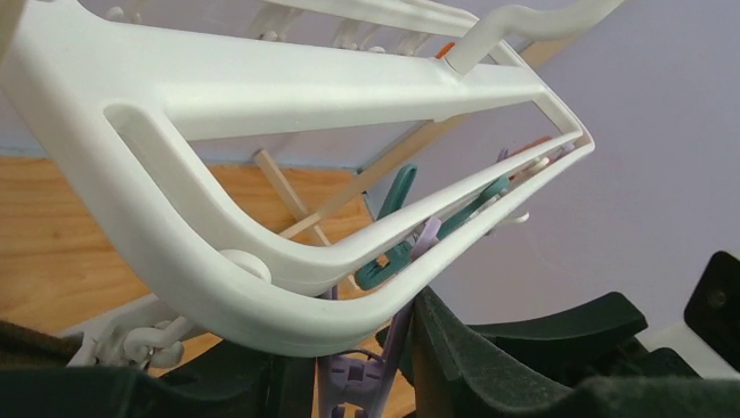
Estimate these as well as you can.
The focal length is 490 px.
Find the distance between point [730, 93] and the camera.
26.6 inches.

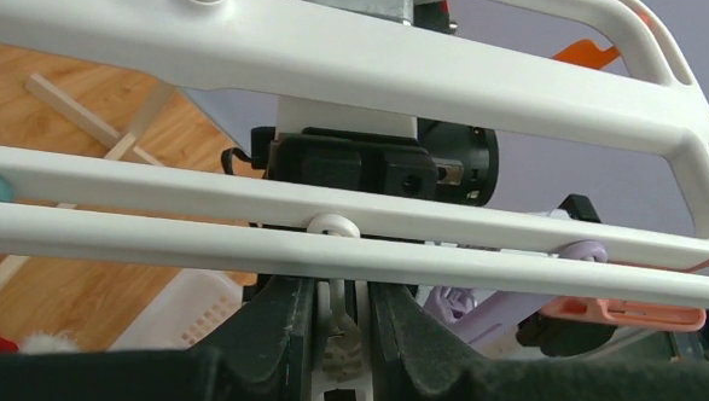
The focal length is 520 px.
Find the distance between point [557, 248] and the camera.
5.4 inches.

